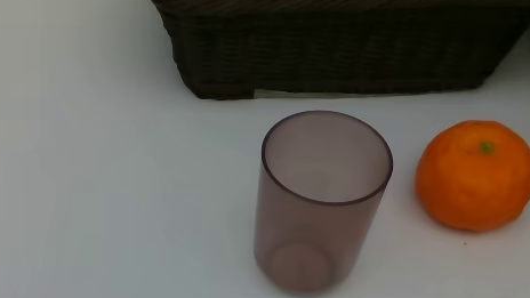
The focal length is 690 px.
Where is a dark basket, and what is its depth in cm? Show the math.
Pixel: (339, 42)
Edges: (169, 37), (520, 37)
Size in the image = 520 - 169 = 351 px
True size: about 24.0 cm
Depth = focal length * true size / size in the image = 690 * 24.0 / 351 = 47.2 cm
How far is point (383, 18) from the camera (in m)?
0.463
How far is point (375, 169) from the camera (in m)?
0.373
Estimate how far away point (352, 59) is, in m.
0.495
